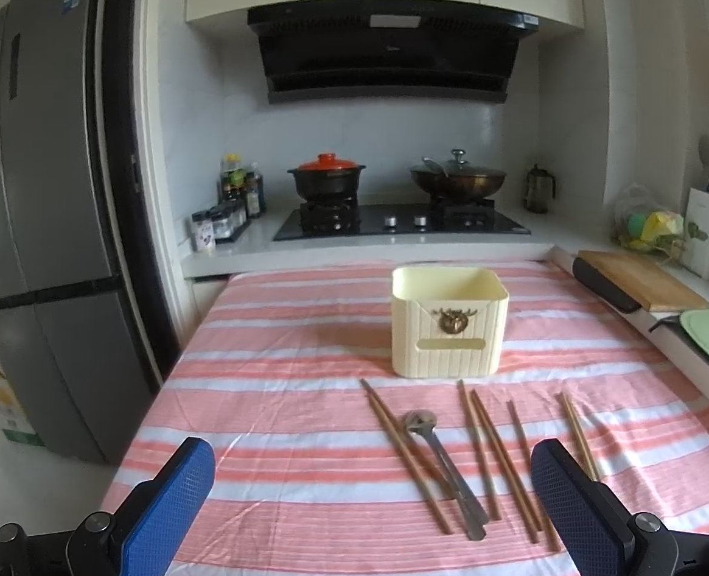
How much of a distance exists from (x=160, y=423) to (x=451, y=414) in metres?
0.396

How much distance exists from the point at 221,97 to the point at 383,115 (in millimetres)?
627

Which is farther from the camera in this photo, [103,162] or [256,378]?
[103,162]

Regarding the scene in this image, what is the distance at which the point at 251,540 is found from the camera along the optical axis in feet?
0.952

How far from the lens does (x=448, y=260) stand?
0.957m

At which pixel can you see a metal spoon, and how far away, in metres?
[456, 474], 0.353 metres

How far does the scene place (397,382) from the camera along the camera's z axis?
1.705 ft

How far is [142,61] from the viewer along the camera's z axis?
2.206 feet

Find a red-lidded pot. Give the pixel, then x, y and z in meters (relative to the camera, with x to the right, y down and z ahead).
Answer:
(325, 175), at (-0.089, -0.342, 1.100)

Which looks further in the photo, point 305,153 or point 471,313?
point 305,153

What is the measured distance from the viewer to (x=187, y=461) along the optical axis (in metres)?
0.090

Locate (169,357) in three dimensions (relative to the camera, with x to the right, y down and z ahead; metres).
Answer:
(-0.538, 0.188, 0.983)

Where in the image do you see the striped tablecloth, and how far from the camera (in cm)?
(282, 479), 36.6 cm

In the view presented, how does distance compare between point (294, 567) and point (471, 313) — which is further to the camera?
point (471, 313)

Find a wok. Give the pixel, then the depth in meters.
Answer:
[456,178], 1.050 meters

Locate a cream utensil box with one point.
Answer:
(448,321)

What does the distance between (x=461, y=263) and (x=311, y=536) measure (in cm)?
77.9

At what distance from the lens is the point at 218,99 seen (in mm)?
1219

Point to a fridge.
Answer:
[40,248]

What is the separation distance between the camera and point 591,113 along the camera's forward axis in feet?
3.150

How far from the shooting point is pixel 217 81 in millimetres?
1185

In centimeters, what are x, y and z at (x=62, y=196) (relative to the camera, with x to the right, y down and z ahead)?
(-80.8, -28.2, 79.1)

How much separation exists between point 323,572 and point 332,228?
96.1 cm
